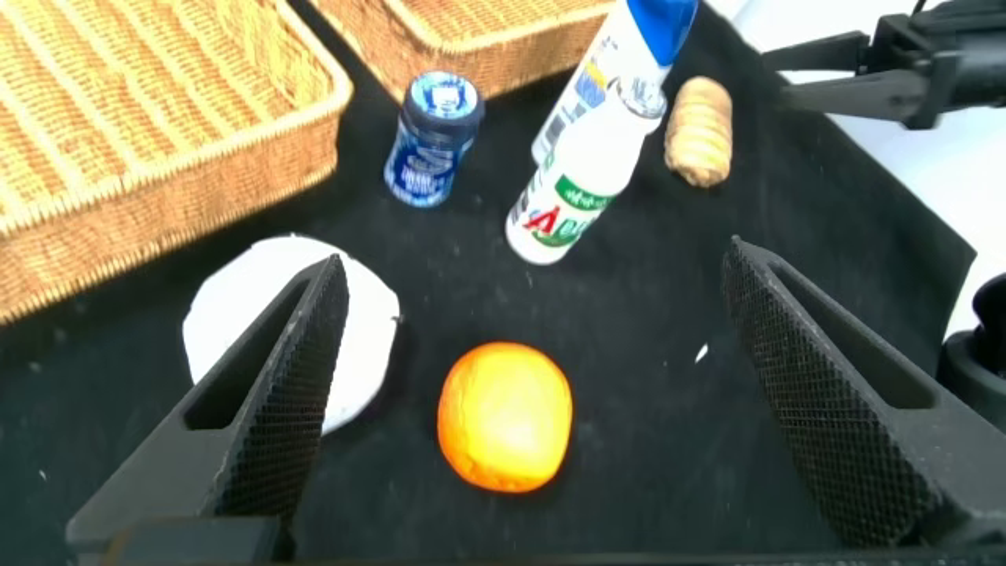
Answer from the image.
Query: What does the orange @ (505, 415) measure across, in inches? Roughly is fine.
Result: 3
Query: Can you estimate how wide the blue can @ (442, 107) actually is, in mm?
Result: 43
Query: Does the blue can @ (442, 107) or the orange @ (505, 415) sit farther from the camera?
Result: blue can
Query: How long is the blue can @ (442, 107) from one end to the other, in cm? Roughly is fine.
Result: 9
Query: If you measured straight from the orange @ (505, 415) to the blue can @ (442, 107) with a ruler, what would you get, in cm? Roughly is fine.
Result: 18
